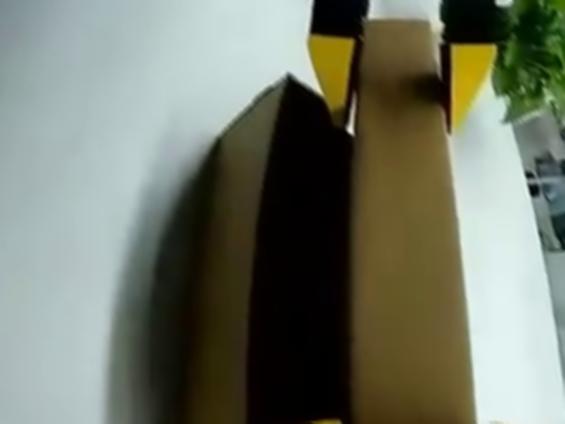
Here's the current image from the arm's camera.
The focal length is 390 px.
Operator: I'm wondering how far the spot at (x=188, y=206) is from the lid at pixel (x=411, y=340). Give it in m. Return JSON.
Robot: {"estimate_m": 0.211}
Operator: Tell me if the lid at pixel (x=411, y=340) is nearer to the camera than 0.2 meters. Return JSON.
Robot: {"estimate": true}
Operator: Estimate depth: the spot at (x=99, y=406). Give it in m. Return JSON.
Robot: {"estimate_m": 0.190}
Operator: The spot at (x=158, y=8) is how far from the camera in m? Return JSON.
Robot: {"estimate_m": 0.319}
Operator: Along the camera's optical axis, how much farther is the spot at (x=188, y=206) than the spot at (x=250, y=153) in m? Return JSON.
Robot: {"estimate_m": 0.047}
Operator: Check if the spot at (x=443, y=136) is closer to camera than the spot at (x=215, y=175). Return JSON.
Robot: {"estimate": true}
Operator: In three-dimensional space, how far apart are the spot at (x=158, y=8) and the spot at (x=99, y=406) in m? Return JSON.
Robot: {"estimate_m": 0.322}
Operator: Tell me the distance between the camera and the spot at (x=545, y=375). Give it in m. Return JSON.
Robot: {"estimate_m": 0.620}
